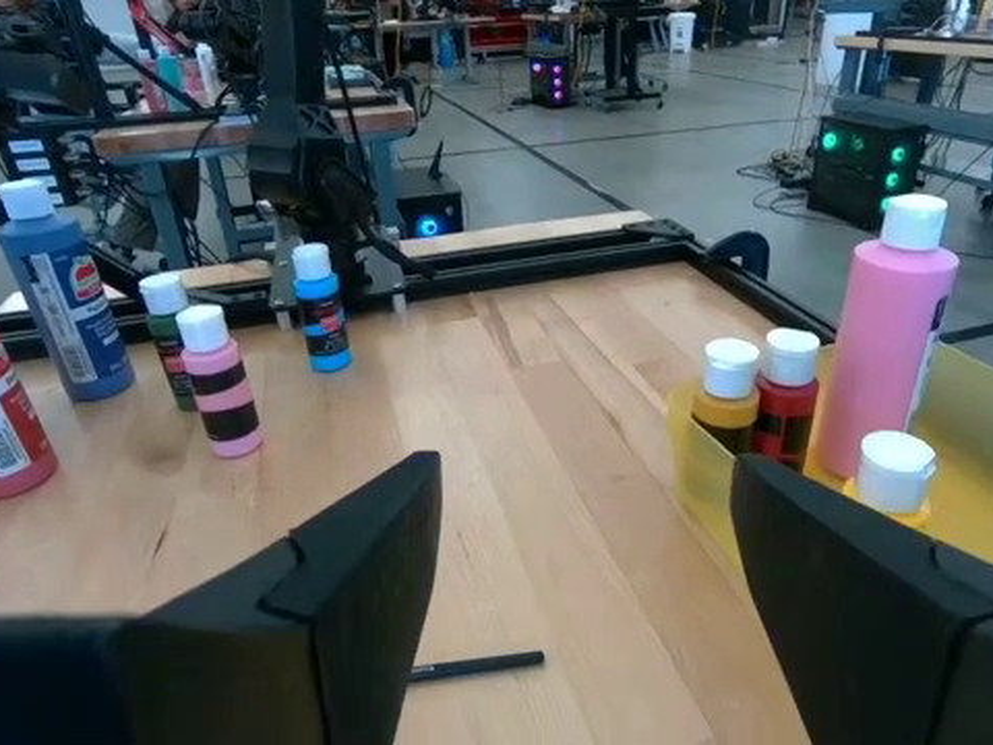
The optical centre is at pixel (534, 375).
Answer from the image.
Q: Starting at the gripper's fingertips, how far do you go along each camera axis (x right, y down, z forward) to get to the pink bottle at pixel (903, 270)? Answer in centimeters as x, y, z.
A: (17.4, -6.7, 22.3)
